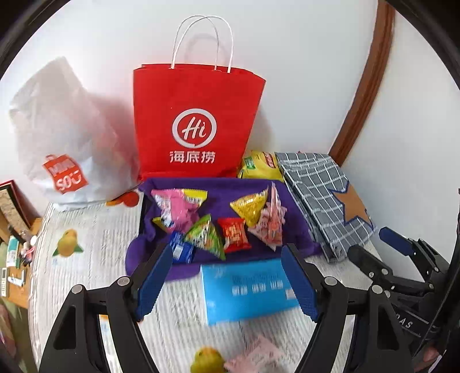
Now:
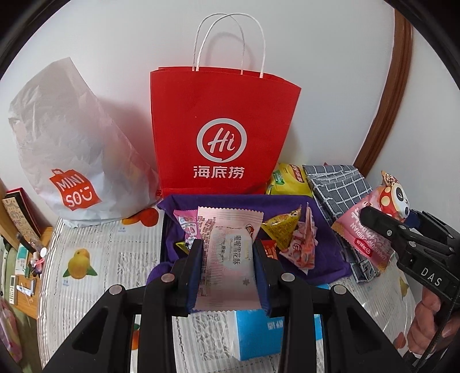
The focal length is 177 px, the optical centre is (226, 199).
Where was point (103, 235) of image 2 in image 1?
[89, 216]
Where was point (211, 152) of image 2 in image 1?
[185, 139]
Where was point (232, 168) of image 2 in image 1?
[204, 153]
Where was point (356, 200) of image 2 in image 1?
[329, 186]
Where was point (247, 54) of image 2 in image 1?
[221, 51]
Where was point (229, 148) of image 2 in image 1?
[201, 135]
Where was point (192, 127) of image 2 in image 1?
[168, 117]
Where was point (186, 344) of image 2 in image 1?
[161, 313]
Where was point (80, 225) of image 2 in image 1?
[68, 208]
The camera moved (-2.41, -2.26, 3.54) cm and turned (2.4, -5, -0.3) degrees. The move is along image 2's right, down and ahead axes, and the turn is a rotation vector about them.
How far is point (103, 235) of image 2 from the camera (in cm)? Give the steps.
In image 1: (89, 216)
Lens distortion: too large to triangulate
Depth ≈ 28.3 cm
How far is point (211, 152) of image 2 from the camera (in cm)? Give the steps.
In image 1: (185, 139)
Lens distortion: small
Without the rotation = (185, 139) rotated by (-2.4, 5, 0.3) degrees = (202, 148)
Disparity in x = 202 - 211 = -9 px, too small to triangulate
Depth ≈ 29.1 cm
